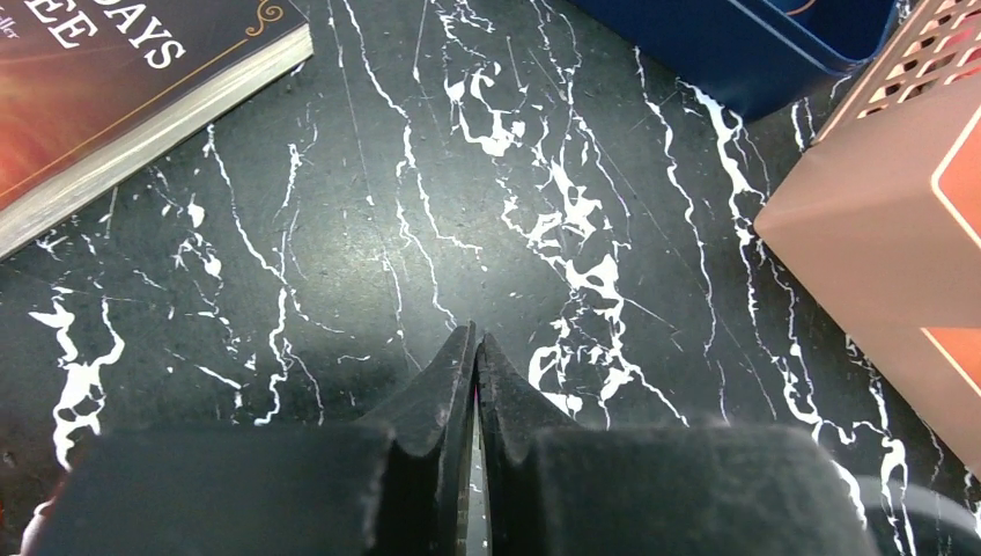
From the fingertips, the distance to the book located at <124, 70> comes to 17 cm.
